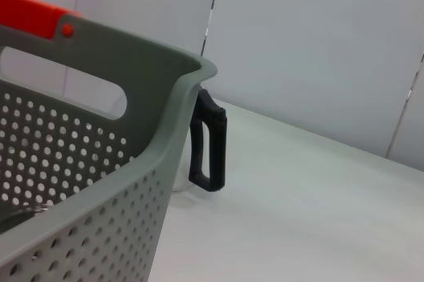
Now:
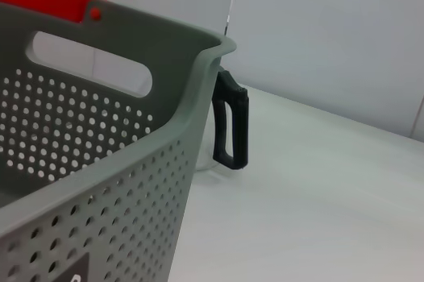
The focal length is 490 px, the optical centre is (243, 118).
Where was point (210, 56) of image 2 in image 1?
[190, 82]
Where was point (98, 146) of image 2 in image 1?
[67, 169]
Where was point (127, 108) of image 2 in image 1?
[99, 130]
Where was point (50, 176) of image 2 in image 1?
[14, 199]
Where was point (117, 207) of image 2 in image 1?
[84, 247]
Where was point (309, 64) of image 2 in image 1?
[287, 81]
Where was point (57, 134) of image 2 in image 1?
[23, 156]
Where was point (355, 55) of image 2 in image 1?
[333, 73]
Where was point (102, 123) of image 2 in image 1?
[72, 145]
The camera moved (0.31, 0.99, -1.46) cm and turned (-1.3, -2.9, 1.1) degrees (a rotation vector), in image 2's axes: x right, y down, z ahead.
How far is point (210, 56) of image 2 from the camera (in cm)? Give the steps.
Same point in image 1: (190, 82)
Lens distortion: small
With the camera's turn undone = (190, 82) rotated by (1.3, 2.9, -1.1) degrees = (214, 72)
Parallax in y = 72 - 56 = 16 px
Pixels from centre = 72 - 118 = -46 px
Depth = (focal length · move down - pixels from centre · move ahead) / parallax = (490 · 0.99 - (-46) · (-1.46)) / 16 = (485.1 - 67.16) / 16 = 417.94 / 16 = 26.1 cm
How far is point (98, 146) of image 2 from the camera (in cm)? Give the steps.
Same point in image 1: (67, 169)
Lens distortion: small
With the camera's turn undone = (67, 169) rotated by (1.3, 2.9, -1.1) degrees = (96, 160)
Parallax in y = 160 - 146 = 14 px
Pixels from centre = 160 - 118 = 42 px
Depth = (focal length · move down - pixels from centre · move ahead) / parallax = (490 · 0.99 - 42 · (-1.46)) / 14 = (485.1 - (-61.32)) / 14 = 546.42 / 14 = 39.0 cm
